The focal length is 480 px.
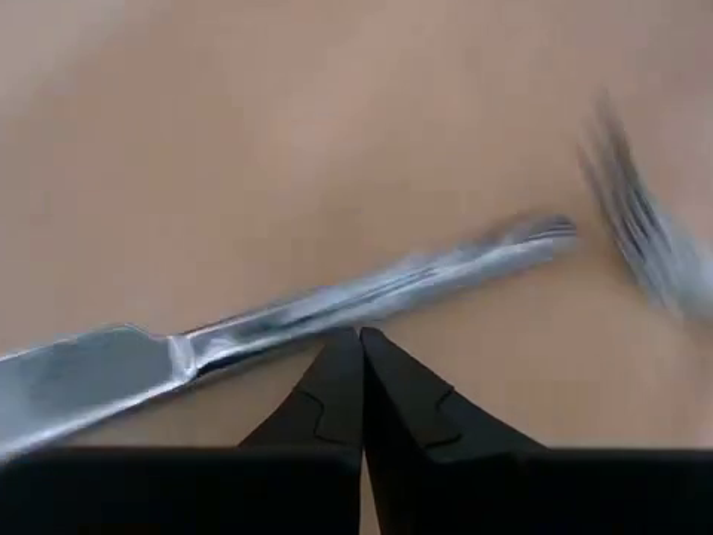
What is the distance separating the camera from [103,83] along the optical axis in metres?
0.115

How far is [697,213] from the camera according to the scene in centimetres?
16.2

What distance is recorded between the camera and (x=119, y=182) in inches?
4.26

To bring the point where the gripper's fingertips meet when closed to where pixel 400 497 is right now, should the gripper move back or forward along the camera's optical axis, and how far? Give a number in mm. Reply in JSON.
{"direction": "back", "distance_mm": 34}

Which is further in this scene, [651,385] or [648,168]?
[648,168]

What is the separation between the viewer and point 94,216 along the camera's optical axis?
0.103 metres

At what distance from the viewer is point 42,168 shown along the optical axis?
4.07 inches

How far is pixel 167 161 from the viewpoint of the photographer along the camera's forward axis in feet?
0.373

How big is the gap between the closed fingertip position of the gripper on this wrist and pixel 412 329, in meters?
0.015

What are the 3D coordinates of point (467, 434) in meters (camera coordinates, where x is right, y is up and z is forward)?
(0.014, -0.021, 0.063)

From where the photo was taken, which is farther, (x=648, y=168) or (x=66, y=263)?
(x=648, y=168)

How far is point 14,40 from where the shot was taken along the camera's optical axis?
0.368ft

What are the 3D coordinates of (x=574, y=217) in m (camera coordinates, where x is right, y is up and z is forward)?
(0.063, 0.015, 0.146)

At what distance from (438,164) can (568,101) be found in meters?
0.058

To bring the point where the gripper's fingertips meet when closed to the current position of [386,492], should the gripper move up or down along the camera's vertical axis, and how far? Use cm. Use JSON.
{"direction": "down", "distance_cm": 1.9}

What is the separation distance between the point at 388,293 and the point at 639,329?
2.97 inches

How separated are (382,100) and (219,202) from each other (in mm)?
58

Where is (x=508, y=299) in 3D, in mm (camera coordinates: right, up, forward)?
(39, -8, 129)

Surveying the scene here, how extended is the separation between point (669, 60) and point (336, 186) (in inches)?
5.73

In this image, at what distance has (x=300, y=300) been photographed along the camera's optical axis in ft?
0.357

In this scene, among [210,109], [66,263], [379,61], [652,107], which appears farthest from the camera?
[652,107]

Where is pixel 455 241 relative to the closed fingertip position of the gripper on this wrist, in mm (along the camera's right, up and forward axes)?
(24, 27, 19)

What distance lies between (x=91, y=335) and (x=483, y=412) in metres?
0.076

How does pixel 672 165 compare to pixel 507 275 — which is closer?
pixel 507 275

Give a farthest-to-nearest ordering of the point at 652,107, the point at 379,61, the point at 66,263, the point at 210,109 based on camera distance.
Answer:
the point at 652,107 → the point at 379,61 → the point at 210,109 → the point at 66,263

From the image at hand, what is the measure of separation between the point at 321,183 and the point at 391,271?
29 mm

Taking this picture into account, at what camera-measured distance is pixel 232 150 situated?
12.0 cm
